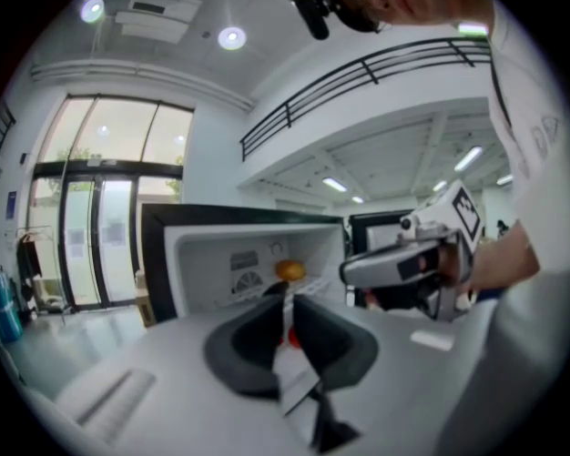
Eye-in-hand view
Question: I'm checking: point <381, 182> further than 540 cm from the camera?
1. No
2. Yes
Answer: 1.

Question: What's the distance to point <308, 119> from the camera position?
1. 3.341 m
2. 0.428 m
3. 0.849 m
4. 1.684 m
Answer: 4.

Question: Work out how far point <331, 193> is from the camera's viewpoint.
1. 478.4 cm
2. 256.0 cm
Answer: 1.

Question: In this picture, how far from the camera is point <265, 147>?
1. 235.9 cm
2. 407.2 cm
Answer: 1.

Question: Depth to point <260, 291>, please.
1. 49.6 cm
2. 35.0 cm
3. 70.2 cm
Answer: 2.

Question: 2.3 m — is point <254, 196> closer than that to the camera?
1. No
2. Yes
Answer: 1.

